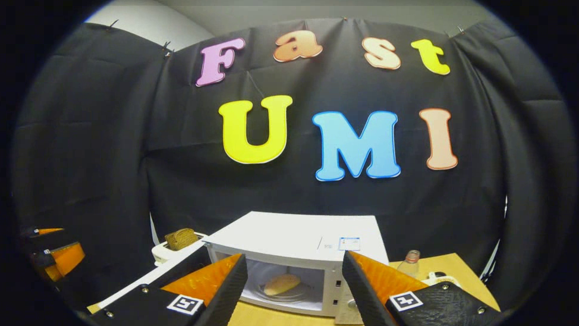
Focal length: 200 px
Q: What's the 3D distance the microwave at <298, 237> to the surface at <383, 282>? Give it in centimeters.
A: Around 32.7 centimeters, point to point.
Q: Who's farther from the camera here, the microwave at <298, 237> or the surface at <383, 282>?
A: Probably the microwave at <298, 237>.
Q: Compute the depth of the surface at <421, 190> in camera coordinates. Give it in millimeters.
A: Close to 616 millimeters.
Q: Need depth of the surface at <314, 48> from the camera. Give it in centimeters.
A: It's about 73.5 centimeters away.
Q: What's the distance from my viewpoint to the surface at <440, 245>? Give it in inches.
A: Maybe 22.2 inches.
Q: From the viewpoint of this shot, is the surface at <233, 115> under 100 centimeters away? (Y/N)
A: Y
